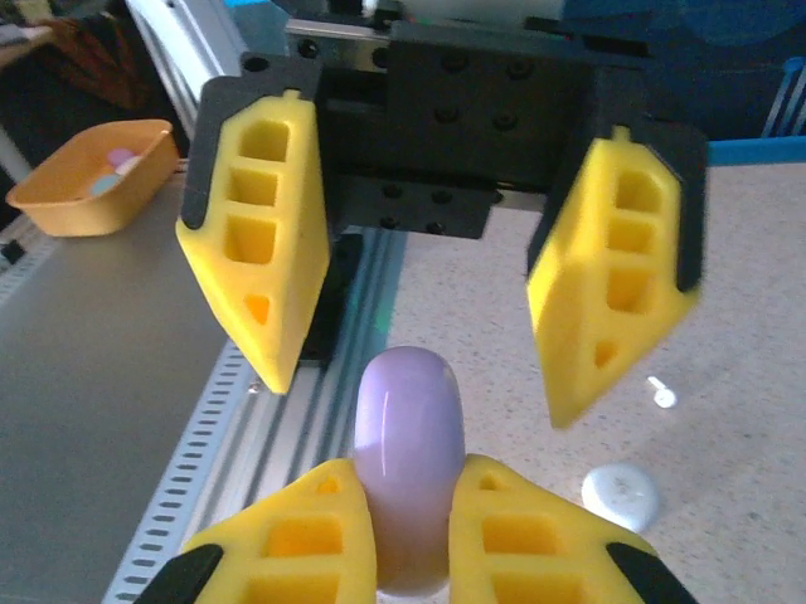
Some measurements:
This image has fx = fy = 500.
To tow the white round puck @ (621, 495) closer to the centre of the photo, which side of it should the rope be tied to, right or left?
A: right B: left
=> B
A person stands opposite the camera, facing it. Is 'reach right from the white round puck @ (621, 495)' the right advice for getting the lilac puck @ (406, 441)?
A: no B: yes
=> B
